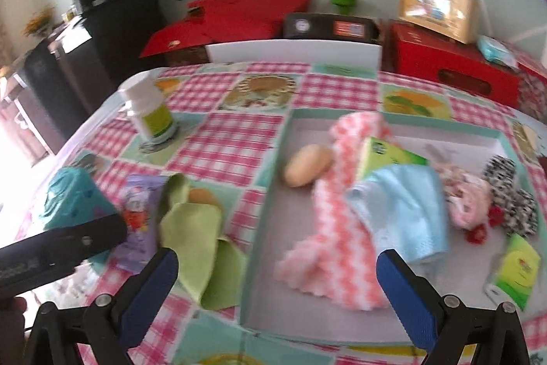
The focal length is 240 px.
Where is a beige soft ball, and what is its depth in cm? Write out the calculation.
Pixel: (306, 166)
Edge pixels: (287, 184), (325, 147)
Apparent size = √((325 − 287)² + (184 − 147)²) = 53 px
Real size ≈ 4.8 cm
Depth = focal length × real size ÷ apparent size = 240 × 4.8 ÷ 53 = 21.7 cm
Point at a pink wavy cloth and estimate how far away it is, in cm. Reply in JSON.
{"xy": [332, 264], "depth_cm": 15.6}
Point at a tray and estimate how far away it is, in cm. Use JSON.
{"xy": [276, 309], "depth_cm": 16.0}
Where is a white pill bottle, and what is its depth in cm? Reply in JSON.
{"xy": [149, 113], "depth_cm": 28.5}
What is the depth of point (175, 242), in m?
0.197
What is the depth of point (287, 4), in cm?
47.8
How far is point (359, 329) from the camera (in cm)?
14.0
